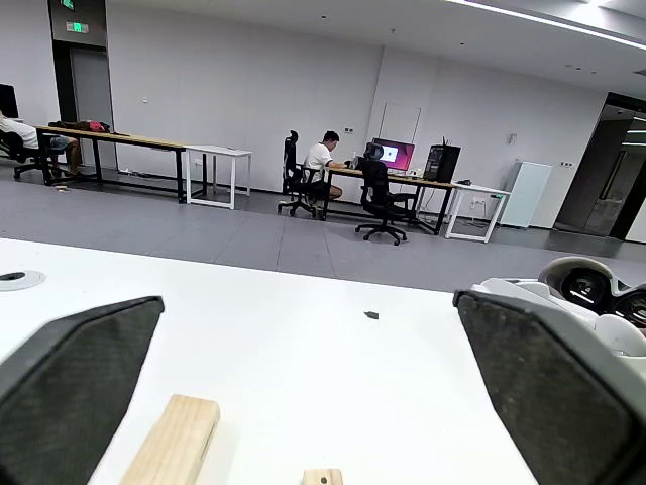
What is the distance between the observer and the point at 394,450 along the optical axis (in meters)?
0.236

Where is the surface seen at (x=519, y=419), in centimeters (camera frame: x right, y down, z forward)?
(4.4, 3.3, 6.7)

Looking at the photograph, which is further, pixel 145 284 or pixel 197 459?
pixel 145 284

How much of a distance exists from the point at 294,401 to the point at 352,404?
52mm

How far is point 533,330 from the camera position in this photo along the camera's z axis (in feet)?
0.207

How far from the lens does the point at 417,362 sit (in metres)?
0.339

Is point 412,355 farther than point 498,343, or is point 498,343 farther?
point 412,355

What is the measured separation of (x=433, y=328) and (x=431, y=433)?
170 millimetres

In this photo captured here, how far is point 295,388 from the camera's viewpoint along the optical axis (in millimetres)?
279

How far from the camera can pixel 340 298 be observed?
0.445 meters

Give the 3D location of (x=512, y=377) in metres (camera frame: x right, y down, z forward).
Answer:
(0.044, 0.024, 0.069)

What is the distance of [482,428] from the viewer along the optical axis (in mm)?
264

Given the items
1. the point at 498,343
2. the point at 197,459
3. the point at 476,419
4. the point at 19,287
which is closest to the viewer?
the point at 498,343

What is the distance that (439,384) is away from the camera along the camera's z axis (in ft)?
1.018

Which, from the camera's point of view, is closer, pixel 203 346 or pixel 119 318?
pixel 119 318

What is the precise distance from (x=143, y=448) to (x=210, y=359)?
0.113 m

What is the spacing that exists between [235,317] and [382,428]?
0.206m

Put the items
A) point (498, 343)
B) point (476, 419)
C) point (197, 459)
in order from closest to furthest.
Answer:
1. point (498, 343)
2. point (197, 459)
3. point (476, 419)

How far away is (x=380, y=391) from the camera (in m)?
0.291

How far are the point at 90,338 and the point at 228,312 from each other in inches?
12.70

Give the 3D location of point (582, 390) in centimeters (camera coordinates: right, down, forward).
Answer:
(4.4, 2.0, 5.1)

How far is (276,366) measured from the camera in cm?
30.4

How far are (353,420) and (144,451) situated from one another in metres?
0.152
